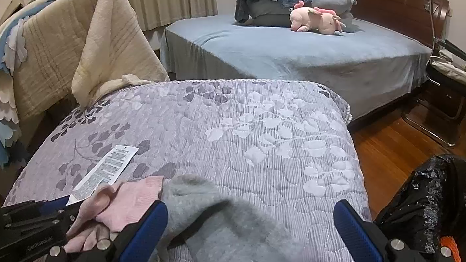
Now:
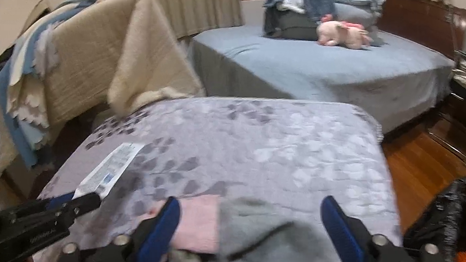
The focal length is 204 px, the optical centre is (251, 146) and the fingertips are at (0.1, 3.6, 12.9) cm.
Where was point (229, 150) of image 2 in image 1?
[182, 131]
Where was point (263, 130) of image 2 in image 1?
[218, 110]
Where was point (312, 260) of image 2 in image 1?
[256, 246]
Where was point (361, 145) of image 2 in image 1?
[323, 121]
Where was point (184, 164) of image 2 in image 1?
[137, 148]
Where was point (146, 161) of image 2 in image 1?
[102, 147]
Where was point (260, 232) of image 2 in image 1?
[192, 212]
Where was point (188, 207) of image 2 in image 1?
[129, 190]
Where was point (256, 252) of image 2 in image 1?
[195, 237]
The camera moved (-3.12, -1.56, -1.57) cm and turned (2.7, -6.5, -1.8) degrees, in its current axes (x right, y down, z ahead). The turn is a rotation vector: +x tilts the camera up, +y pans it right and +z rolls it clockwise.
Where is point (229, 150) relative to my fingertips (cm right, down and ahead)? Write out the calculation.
Match in image 1: (182, 131)
Lens distortion: too large to triangulate
Depth ~ 28.5 cm
Right of the camera = (x - centre x) * depth / focal length = (229 - 251) * 28.5 / 204 = -3.1 cm
Down from the camera = (y - centre y) * depth / focal length = (150 - 146) * 28.5 / 204 = 0.6 cm
Offset = (right, down, depth) - fingertips = (-3.1, 0.6, 28.5) - (0.1, 3.6, 12.9) = (-3.2, -3.0, 15.6) cm
Between the fingers? no
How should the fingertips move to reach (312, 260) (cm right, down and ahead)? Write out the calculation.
Match in image 1: (256, 246)
Lens distortion: too large to triangulate
Depth ~ 12.7 cm
Right of the camera ~ 4.5 cm
Down from the camera ~ 8.3 cm
Offset = (right, down, depth) - fingertips = (4.5, 8.3, 12.7) - (0.1, 3.6, 12.9) = (4.4, 4.7, -0.2) cm
Between the fingers? no
